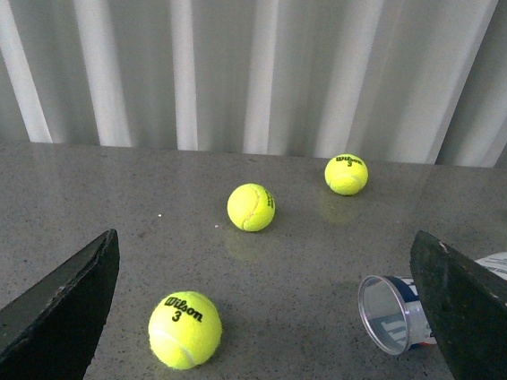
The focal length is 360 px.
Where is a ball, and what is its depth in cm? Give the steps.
Pixel: (184, 328)
Opposite edges: (149, 330), (221, 330)
Size in the image = 221 - 149 = 72 px
Real size ~ 6.7 cm
Distance from the camera = focal length * real size / size in the image = 360 * 6.7 / 72 = 33.5 cm
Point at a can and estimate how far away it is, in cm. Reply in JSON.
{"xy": [393, 334], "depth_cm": 37.7}
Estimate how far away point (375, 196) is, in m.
0.609
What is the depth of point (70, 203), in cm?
54.3
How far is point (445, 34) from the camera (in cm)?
58.4
